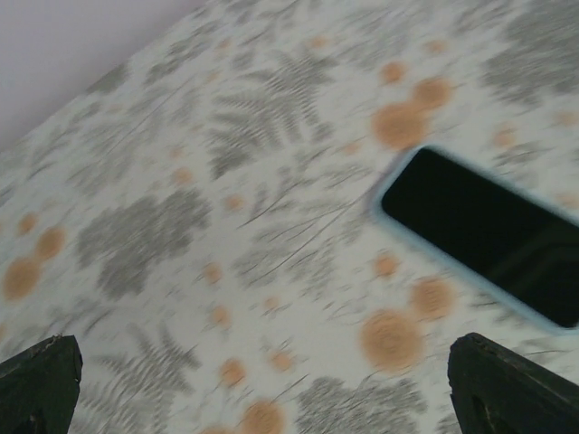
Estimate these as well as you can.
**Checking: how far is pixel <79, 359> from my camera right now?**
~93 mm

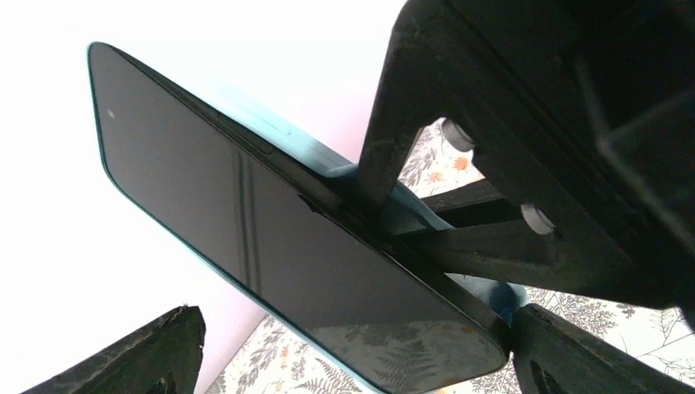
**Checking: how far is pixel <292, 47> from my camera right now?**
~393 mm

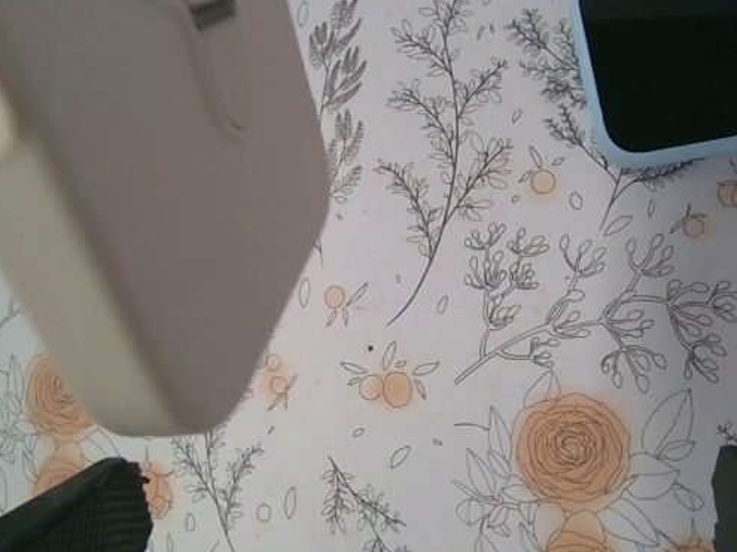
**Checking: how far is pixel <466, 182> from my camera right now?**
~239 mm

